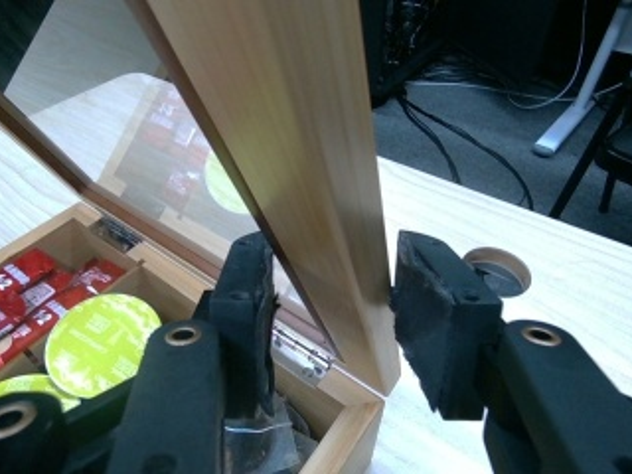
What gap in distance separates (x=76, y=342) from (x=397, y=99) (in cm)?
183.0

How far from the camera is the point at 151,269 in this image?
0.233 m

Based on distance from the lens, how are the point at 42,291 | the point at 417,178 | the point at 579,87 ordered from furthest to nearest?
the point at 579,87 > the point at 417,178 > the point at 42,291

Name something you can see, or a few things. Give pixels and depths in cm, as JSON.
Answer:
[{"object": "hinge", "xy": [299, 354], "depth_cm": 19.6}]

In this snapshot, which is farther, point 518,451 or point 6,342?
point 6,342

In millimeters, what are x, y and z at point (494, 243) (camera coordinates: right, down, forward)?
(144, 6, 352)

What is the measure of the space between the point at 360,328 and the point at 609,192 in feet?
4.665

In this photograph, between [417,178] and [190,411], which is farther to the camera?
[417,178]

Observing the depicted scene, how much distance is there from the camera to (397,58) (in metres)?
1.814

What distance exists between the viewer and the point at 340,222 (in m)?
0.074

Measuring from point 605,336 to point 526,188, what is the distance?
4.124ft

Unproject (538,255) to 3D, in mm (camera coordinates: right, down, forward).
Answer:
(173, 15, 342)

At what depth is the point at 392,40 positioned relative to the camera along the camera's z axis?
1.700m

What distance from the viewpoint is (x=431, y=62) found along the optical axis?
2.028 metres

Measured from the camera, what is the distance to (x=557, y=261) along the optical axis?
1.109 ft

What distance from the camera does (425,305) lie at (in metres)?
0.081

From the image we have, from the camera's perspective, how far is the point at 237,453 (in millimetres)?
176

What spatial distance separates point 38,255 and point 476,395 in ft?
0.840
